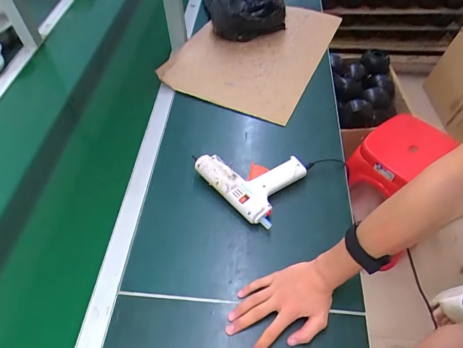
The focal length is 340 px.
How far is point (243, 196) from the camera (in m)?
0.645
